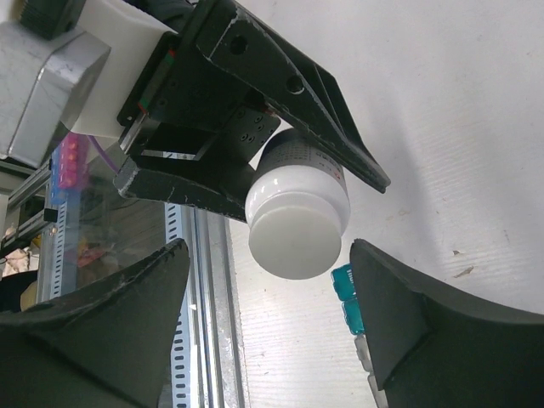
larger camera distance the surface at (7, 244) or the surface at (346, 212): surface at (7, 244)
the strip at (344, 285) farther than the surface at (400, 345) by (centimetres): 19.4
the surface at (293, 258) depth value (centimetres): 14.3
